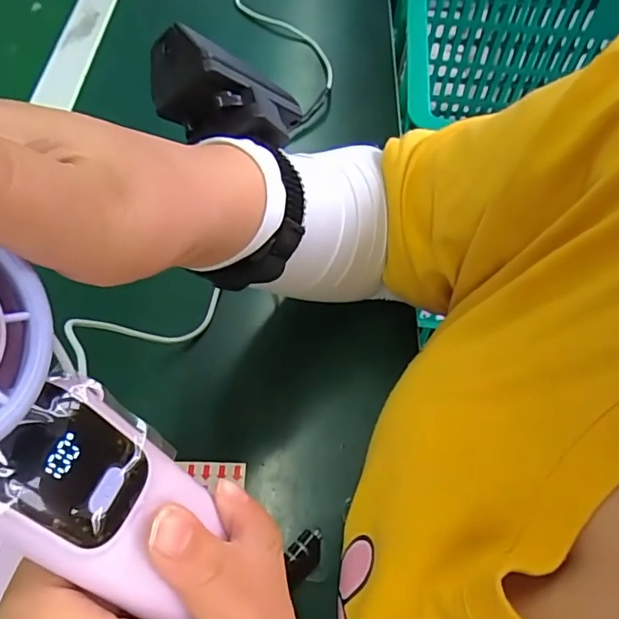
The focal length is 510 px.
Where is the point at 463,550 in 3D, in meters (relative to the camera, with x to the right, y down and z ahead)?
(0.059, 0.095, 0.197)

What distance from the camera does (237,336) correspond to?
0.354m

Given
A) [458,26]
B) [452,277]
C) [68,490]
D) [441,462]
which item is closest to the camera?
[68,490]

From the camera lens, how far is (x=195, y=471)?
295mm

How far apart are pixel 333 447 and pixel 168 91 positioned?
8.34 inches

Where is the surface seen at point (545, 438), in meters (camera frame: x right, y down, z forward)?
(0.086, 0.048, 0.191)

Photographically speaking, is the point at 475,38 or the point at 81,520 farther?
the point at 475,38

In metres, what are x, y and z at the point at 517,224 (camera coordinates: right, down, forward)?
(0.087, -0.035, 0.225)

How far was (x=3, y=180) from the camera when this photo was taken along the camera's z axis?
0.314 feet

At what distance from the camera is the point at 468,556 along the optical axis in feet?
0.640

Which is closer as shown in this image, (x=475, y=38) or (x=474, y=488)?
(x=474, y=488)

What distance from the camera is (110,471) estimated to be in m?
0.135

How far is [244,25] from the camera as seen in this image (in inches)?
23.07

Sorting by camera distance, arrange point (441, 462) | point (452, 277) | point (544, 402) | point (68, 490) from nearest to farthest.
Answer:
1. point (68, 490)
2. point (544, 402)
3. point (441, 462)
4. point (452, 277)

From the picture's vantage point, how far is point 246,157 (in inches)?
7.87

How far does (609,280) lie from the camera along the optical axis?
0.187 metres

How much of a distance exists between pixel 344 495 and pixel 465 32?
71.7cm

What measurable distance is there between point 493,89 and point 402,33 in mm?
308

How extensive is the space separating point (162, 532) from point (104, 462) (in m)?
0.025

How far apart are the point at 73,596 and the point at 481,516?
0.480 feet

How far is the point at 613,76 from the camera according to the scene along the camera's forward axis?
20.0 centimetres

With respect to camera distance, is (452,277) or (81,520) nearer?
(81,520)
